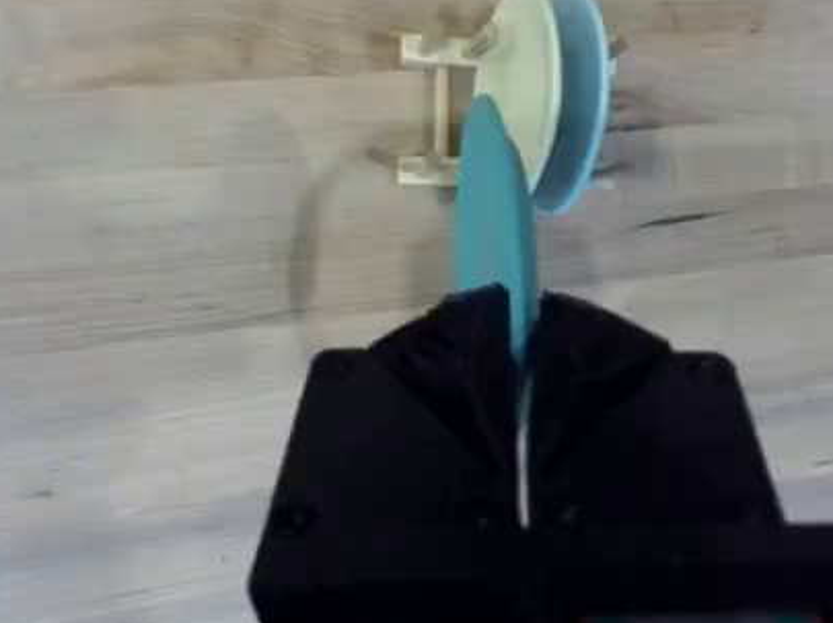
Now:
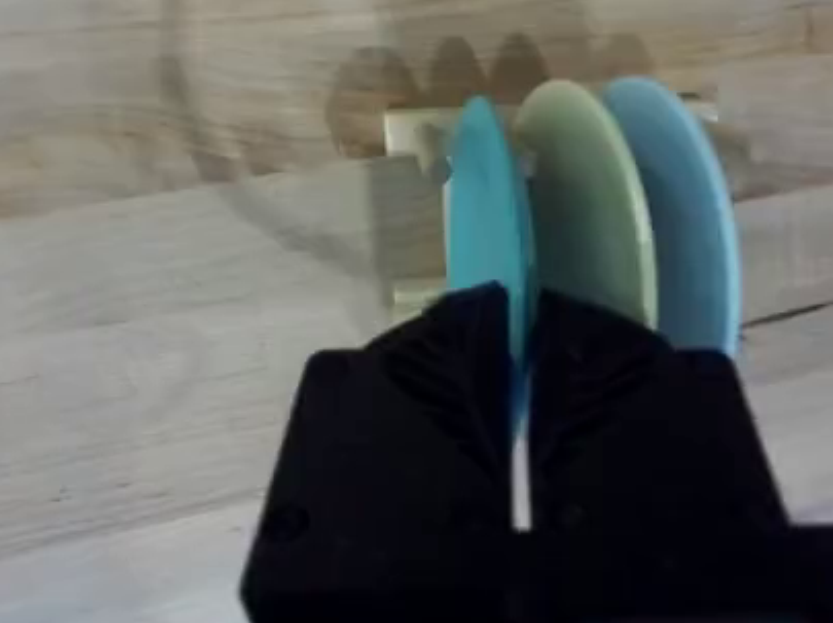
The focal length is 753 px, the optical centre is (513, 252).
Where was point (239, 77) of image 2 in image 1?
[311, 11]
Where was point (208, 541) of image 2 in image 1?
[241, 354]
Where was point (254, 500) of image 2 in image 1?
[280, 322]
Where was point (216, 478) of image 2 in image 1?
[256, 299]
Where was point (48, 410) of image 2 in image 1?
[147, 227]
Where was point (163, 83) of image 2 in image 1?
[264, 10]
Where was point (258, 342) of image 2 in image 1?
[300, 193]
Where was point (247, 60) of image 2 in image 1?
[318, 1]
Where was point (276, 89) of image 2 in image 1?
[333, 21]
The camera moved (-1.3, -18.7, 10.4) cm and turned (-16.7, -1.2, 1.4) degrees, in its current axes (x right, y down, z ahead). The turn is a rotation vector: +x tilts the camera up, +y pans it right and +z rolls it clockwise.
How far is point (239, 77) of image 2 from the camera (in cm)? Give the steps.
Same point in image 1: (311, 11)
Lens distortion: small
Without the rotation = (311, 11) rotated by (16.7, 1.2, -1.4) degrees = (289, -256)
Shift in y = -256 - 77 = -333 px
Pixels from centre = -256 - 252 = -508 px
Depth = (focal length * move down - pixels from centre * move ahead) / shift = (753 * (-18.7) - (-508) * 10.4) / (-333) = (-14081.1 - (-5283.2)) / (-333) = -8797.9 / (-333) = 26.4 cm
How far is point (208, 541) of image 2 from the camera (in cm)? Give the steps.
Same point in image 1: (241, 354)
Lens distortion: small
Without the rotation = (241, 354) rotated by (16.7, 1.2, -1.4) degrees = (258, 139)
Shift in y = 139 - 541 = -402 px
Pixels from centre = 139 - 252 = -113 px
Depth = (focal length * move down - pixels from centre * move ahead) / shift = (753 * (-18.7) - (-113) * 10.4) / (-402) = (-14081.1 - (-1175.2)) / (-402) = -12905.9 / (-402) = 32.1 cm
